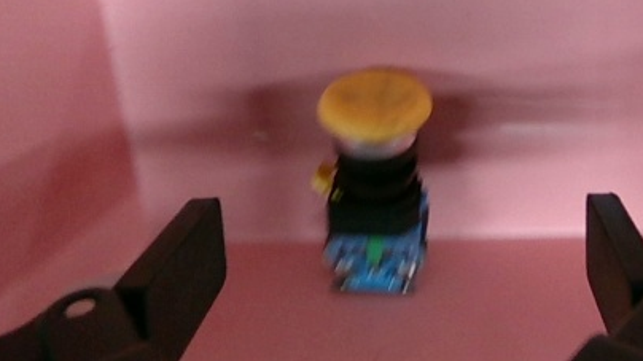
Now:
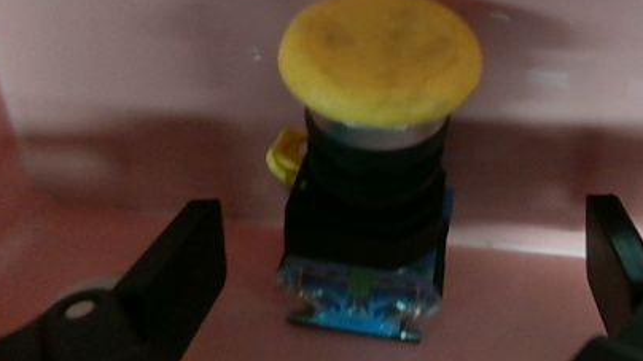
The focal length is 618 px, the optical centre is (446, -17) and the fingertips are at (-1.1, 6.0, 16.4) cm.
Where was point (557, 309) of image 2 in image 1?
[500, 269]
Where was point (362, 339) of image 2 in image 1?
[378, 298]
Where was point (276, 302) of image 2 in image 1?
[322, 279]
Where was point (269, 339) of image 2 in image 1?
[318, 305]
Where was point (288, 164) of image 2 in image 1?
[325, 183]
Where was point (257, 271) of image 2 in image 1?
[307, 264]
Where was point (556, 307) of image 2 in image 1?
[499, 268]
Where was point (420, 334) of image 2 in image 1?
[414, 289]
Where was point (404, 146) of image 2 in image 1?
[392, 155]
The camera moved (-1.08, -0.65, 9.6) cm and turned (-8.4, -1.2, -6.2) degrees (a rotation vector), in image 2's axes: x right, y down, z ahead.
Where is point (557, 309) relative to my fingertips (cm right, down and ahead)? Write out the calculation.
Match in image 1: (500, 269)
Lens distortion: small
Corrected for the turn = (500, 269) rotated by (8.4, 1.2, 6.2) degrees = (485, 170)
Disparity in y = 170 - 309 = -139 px
Pixels from centre = 170 - (-17) = 187 px
Depth = (focal length * move down - pixels from centre * move ahead) / disparity = (618 * (-0.65) - 187 * 9.6) / (-139) = (-401.7 - 1795.2) / (-139) = -2196.9 / (-139) = 15.8 cm
Right of the camera = (x - centre x) * depth / focal length = (557 - 446) * 15.8 / 618 = 2.8 cm
Down from the camera = (y - centre y) * depth / focal length = (309 - (-17)) * 15.8 / 618 = 8.3 cm
From the fingertips = (right, down, depth) - fingertips = (2.8, 8.3, 15.8) - (-1.1, 6.0, 16.4) = (3.9, 2.3, -0.6) cm
Between the fingers? no
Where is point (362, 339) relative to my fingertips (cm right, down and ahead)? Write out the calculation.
Match in image 1: (378, 298)
Lens distortion: small
Corrected for the turn = (378, 298) rotated by (8.4, 1.2, 6.2) degrees = (368, 183)
Disparity in y = 183 - 339 = -156 px
Pixels from centre = 183 - (-17) = 200 px
Depth = (focal length * move down - pixels from centre * move ahead) / disparity = (618 * (-0.65) - 200 * 9.6) / (-156) = (-401.7 - 1920) / (-156) = -2321.7 / (-156) = 14.9 cm
Right of the camera = (x - centre x) * depth / focal length = (362 - 446) * 14.9 / 618 = -2.0 cm
Down from the camera = (y - centre y) * depth / focal length = (339 - (-17)) * 14.9 / 618 = 8.6 cm
From the fingertips = (right, down, depth) - fingertips = (-2.0, 8.6, 14.9) - (-1.1, 6.0, 16.4) = (-0.9, 2.6, -1.5) cm
Between the fingers? no
